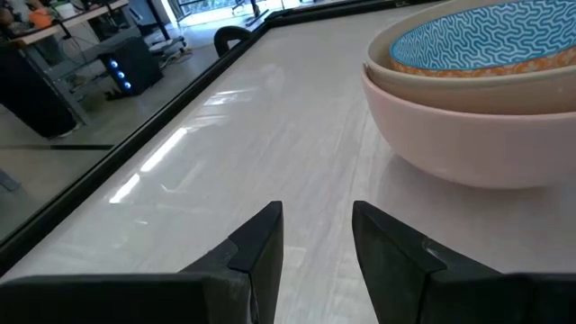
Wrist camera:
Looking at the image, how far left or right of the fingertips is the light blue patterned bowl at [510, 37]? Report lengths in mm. 160 mm right
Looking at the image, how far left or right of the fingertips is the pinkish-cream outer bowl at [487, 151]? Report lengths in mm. 88 mm right
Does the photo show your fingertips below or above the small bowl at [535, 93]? below
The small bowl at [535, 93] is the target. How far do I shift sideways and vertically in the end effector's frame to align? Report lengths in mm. 100 mm right, 41 mm up
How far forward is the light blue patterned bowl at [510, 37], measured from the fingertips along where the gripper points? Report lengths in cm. 14.8 cm
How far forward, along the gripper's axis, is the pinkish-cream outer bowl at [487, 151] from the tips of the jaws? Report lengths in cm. 4.2 cm
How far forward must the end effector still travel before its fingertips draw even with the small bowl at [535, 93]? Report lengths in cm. 3.7 cm
